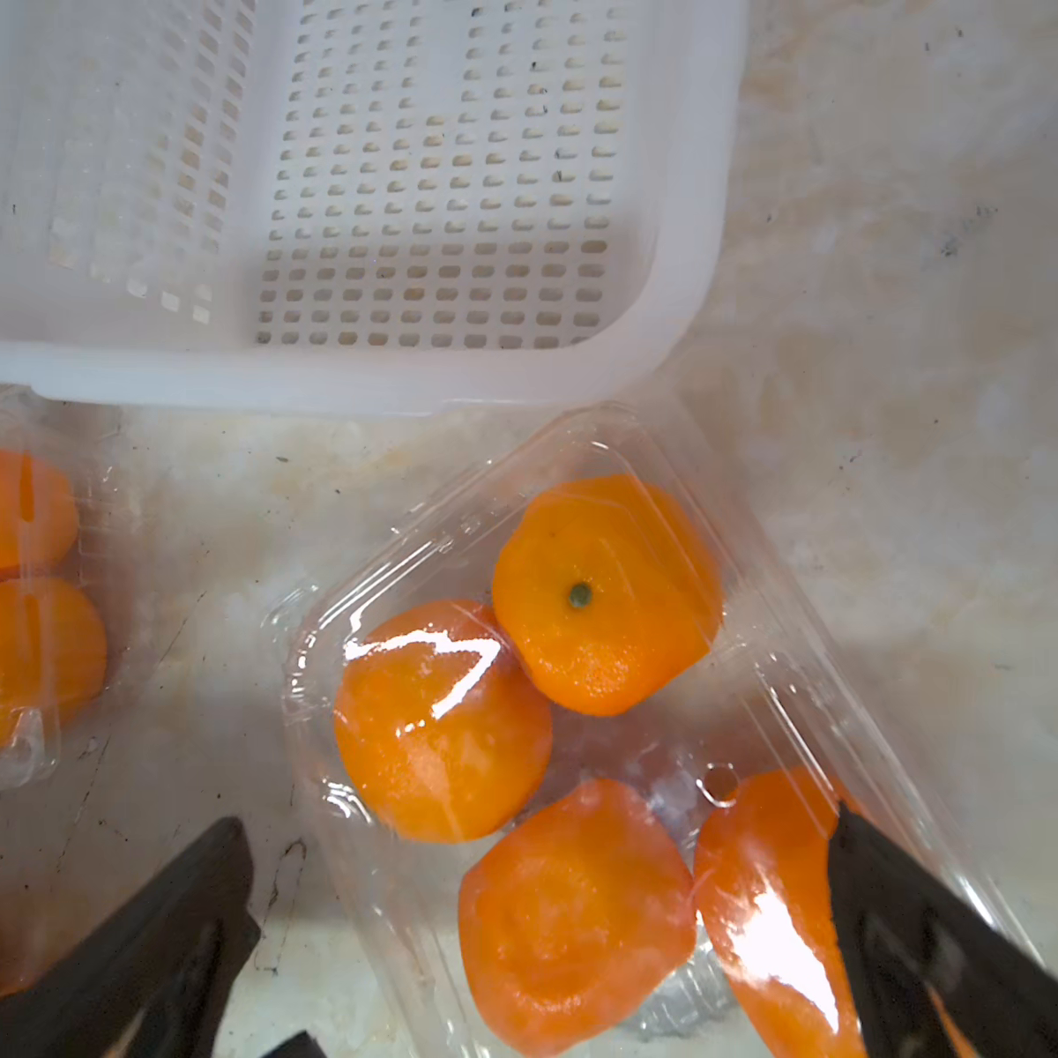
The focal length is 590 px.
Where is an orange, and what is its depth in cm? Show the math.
Pixel: (609, 600)
Edges: (544, 492), (664, 685)
Apparent size = √((664 − 544)² + (685 − 492)²) = 227 px
Actual size ≈ 7.0 cm
Distance = focal length × actual size ÷ apparent size = 590 × 7.0 ÷ 227 = 18.2 cm
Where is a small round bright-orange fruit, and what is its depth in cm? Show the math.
Pixel: (445, 721)
Edges: (377, 628), (502, 824)
Apparent size = √((502 − 377)² + (824 − 628)²) = 232 px
Actual size ≈ 7.4 cm
Distance = focal length × actual size ÷ apparent size = 590 × 7.4 ÷ 232 = 18.8 cm
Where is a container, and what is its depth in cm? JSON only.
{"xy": [763, 711], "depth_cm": 21.9}
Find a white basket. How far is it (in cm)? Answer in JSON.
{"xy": [380, 207], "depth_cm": 28.5}
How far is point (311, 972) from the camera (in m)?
0.256
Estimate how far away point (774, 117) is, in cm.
24.2
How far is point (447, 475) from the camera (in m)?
0.264
